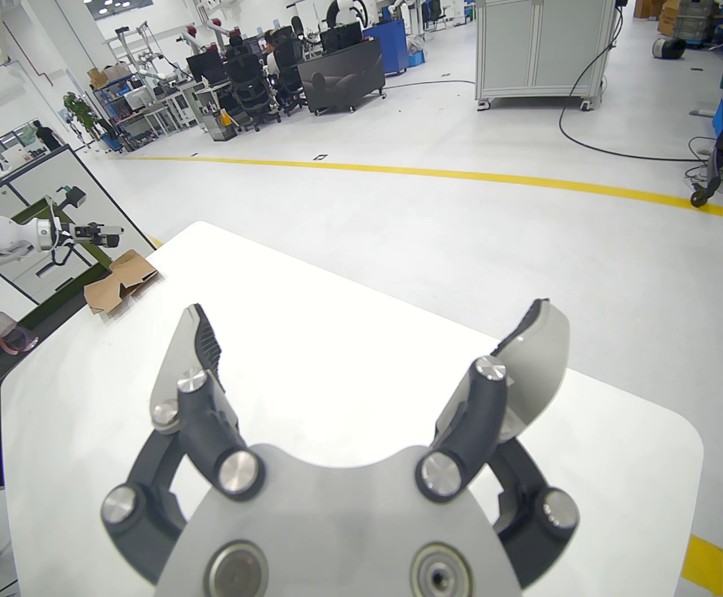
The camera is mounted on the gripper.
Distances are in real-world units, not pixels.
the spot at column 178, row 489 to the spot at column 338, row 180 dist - 7.0 ft
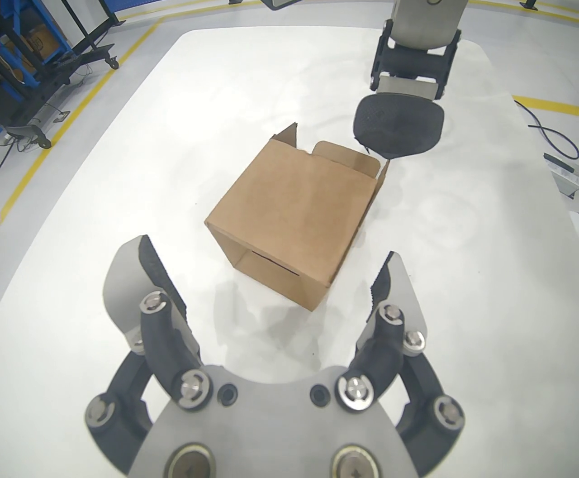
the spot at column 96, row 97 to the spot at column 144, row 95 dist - 6.3 ft
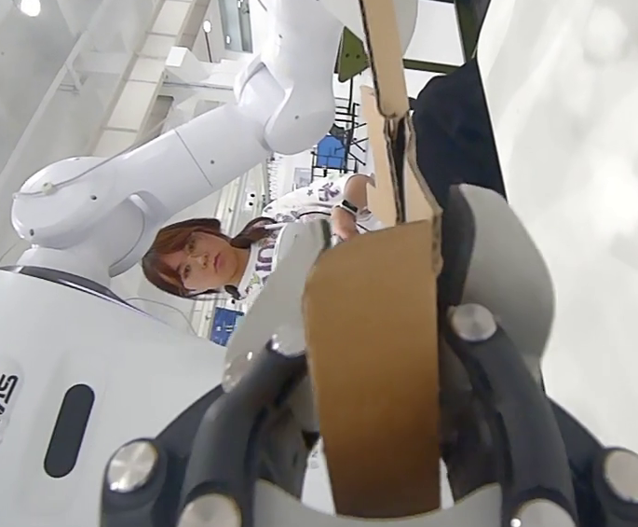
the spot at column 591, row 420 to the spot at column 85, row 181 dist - 1.7 ft
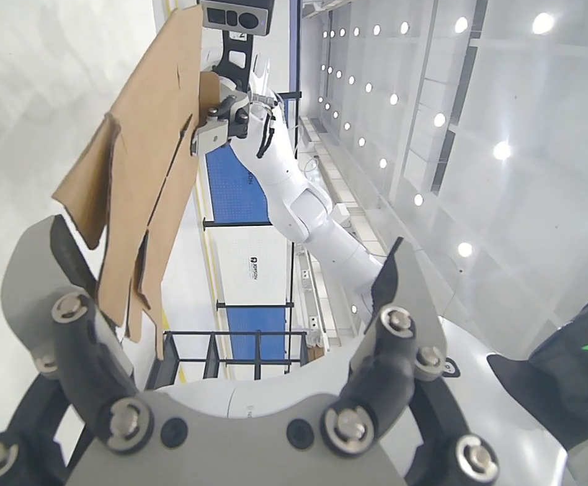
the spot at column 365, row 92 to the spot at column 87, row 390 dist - 24.0 ft
